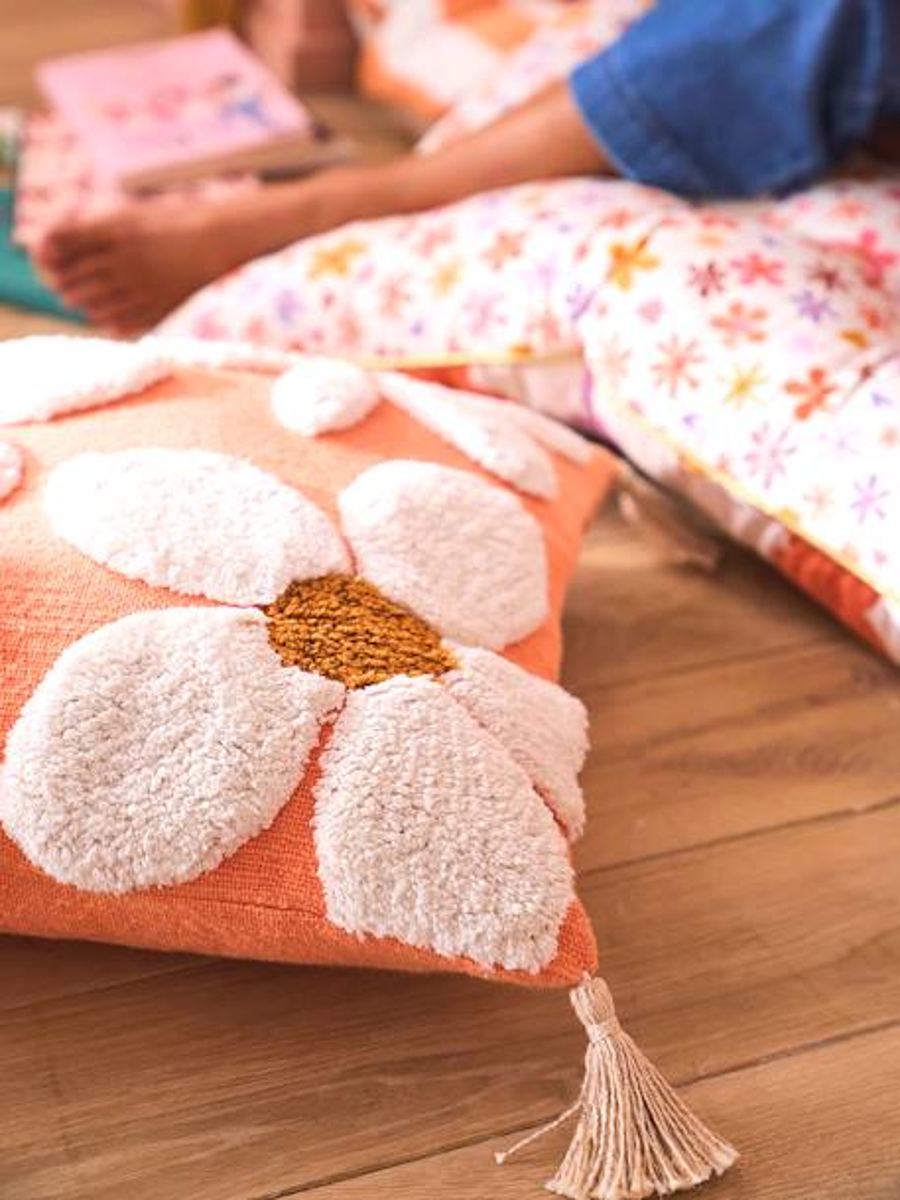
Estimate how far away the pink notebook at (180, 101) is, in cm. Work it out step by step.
Opposite edges: (38, 74), (323, 155)
Physical size ~ 30.5 cm
Size in the image = sqrt((323 - 38)**2 + (155 - 74)**2) = 296 px
Focal length ~ 1480 px
Depth = focal length * physical size / size in the image = 1480 * 30.5 / 296 = 152.5 cm
